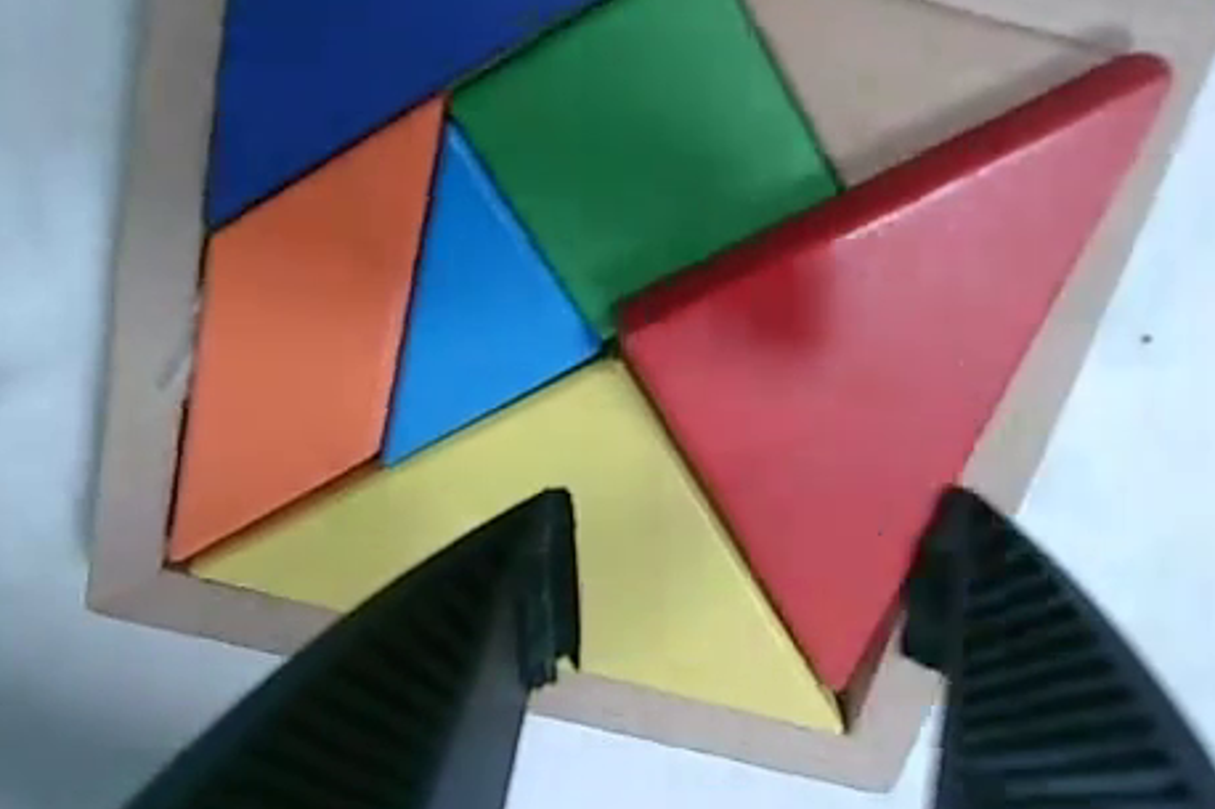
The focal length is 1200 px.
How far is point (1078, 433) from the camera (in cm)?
16.5
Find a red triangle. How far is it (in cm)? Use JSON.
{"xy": [826, 367], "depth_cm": 15.9}
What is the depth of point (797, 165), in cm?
15.0
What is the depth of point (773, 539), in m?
0.171
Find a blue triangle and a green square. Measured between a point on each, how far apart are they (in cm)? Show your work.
Blue triangle: pixel (497, 327), depth ≈ 15.9 cm
Green square: pixel (643, 139), depth ≈ 14.8 cm
Difference in the image plane ≈ 3.0 cm
Depth difference = 15.9 − 14.8 = 1.1 cm
Straight-line distance = √(difference in the image plane² + depth difference²) = √(3.0² + 1.1²) = 3.2 cm
